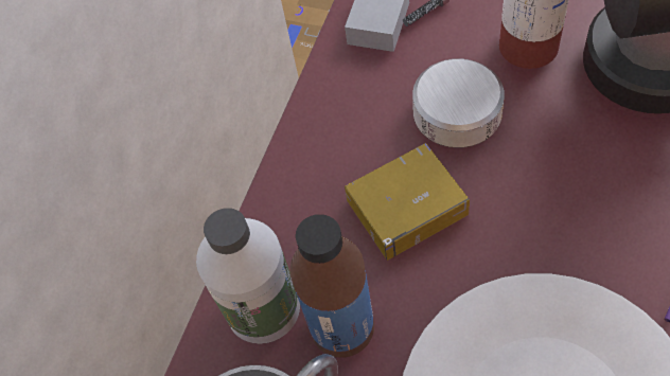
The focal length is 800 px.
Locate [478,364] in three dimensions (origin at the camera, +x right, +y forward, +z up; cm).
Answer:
(11.4, 62.9, -14.1)

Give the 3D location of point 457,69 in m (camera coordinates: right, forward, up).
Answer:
(0.116, 0.747, 0.112)

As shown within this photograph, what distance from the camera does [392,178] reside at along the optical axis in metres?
0.701

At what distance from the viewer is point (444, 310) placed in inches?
25.11

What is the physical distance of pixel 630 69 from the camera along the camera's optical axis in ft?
2.384

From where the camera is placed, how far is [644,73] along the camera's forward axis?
722mm

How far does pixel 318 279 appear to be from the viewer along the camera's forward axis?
0.539 m

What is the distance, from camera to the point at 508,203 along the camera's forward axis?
2.319 ft

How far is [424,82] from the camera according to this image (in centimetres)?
74.3

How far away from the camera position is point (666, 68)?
720 mm

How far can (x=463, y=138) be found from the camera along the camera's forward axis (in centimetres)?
72.5

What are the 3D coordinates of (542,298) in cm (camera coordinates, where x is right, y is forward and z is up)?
(16.9, 64.1, -9.0)
